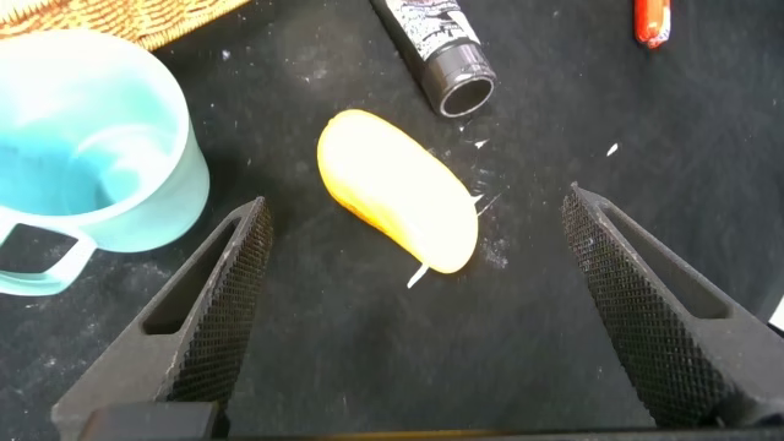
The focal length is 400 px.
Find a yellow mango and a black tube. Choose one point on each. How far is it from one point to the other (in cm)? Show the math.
Yellow mango: pixel (387, 181), depth ≈ 22.9 cm
Black tube: pixel (425, 23), depth ≈ 28.2 cm
Gap across the image ≈ 12.1 cm
Depth gap = 28.2 - 22.9 = 5.3 cm
Distance = sqrt(gap across the image^2 + depth gap^2) = sqrt(12.1^2 + 5.3^2) = 13.2 cm
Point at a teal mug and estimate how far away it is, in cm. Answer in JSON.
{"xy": [104, 177], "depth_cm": 22.9}
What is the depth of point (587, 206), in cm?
10.5
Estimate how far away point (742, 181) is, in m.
0.372
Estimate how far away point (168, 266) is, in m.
0.229
